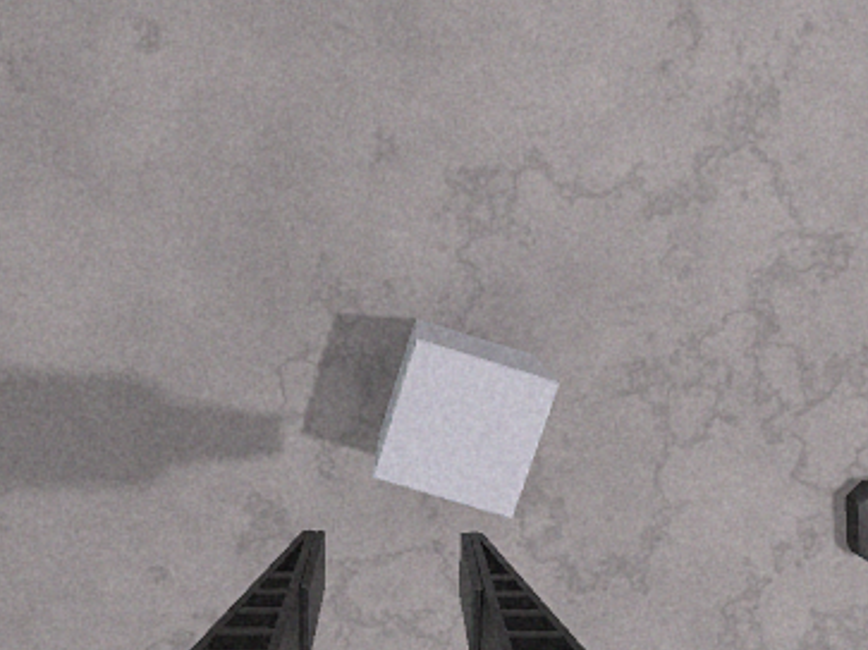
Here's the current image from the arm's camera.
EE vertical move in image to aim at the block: up
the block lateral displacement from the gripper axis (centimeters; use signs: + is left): -2
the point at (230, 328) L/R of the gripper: left
